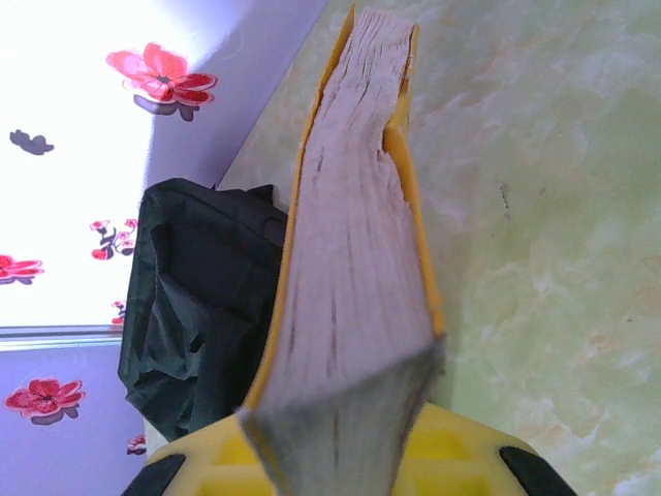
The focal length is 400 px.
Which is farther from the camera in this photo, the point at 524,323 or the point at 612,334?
the point at 524,323

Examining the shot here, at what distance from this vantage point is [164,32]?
41.6 cm

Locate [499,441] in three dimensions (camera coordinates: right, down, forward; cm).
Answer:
(2.7, 3.1, 6.5)

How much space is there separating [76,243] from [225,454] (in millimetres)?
676

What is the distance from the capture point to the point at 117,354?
2.777ft

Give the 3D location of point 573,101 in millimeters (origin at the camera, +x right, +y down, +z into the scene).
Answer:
(135, -82, 224)

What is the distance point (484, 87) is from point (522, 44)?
3.1 centimetres

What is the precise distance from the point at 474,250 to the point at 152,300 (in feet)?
1.233

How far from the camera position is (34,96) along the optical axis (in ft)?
1.404

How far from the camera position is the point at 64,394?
2.471 feet

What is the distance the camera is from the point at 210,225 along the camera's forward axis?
1.265 feet

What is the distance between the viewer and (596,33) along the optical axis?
0.218m

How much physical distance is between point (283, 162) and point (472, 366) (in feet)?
0.972

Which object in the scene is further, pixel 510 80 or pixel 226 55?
pixel 226 55

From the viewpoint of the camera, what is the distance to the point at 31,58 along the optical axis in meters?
0.398

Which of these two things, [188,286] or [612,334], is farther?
[188,286]

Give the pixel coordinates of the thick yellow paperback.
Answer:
(351,269)

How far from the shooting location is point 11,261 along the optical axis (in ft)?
2.010
